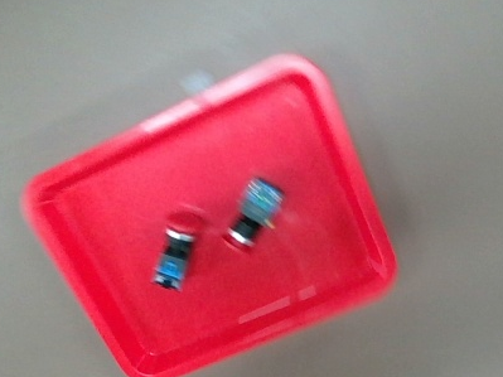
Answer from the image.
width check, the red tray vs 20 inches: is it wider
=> No.
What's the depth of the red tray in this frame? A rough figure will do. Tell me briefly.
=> Estimated at 20 inches.
